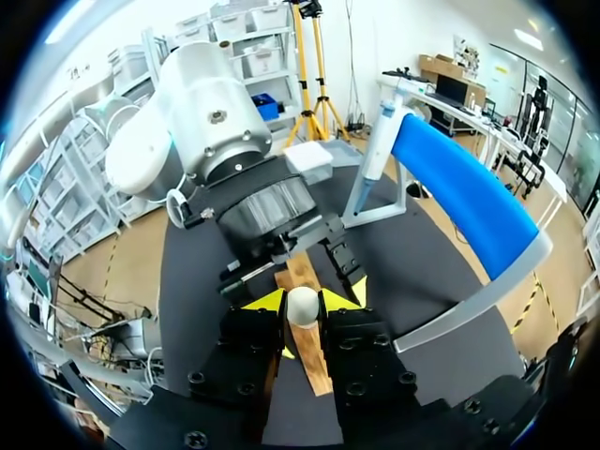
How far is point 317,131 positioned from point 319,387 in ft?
6.38

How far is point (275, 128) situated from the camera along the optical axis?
2048mm

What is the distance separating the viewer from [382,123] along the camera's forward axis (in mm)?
228

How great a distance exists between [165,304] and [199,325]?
11.7 cm

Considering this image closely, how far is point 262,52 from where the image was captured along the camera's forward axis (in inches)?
44.23

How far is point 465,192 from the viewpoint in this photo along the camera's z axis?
147 millimetres

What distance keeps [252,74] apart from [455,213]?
173.1 centimetres

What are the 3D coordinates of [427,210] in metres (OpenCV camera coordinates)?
(1.030, -0.068, 1.407)

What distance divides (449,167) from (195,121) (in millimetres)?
254

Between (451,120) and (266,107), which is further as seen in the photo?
(451,120)

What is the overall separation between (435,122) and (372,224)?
3108mm

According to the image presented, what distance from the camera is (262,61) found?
3.940ft

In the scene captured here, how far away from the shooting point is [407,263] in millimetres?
353

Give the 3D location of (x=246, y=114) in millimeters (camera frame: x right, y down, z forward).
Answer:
(-51, -92, 154)

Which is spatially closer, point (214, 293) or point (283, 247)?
point (283, 247)

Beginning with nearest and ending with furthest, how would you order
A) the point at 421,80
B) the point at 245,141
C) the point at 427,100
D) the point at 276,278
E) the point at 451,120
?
the point at 245,141, the point at 276,278, the point at 427,100, the point at 421,80, the point at 451,120

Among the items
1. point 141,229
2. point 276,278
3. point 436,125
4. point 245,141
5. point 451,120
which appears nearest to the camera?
point 245,141

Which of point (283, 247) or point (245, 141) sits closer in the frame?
point (283, 247)

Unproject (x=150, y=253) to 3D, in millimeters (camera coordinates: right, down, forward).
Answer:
(-1447, 331, 1439)

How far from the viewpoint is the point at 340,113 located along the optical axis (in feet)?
7.56

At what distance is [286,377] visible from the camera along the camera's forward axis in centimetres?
24.4

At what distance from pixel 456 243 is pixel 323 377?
4.776 ft

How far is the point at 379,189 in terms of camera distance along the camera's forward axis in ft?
1.65
